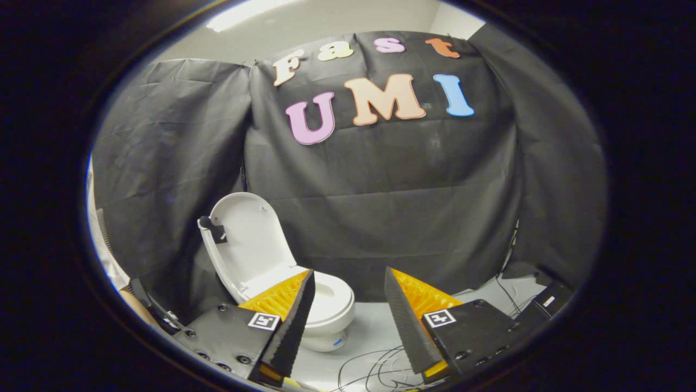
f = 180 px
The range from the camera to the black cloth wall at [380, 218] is thirty-three inches.
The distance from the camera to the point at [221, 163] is twenty-nine inches.
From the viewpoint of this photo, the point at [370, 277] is thirty-five inches away.
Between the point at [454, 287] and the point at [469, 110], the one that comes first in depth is the point at [469, 110].
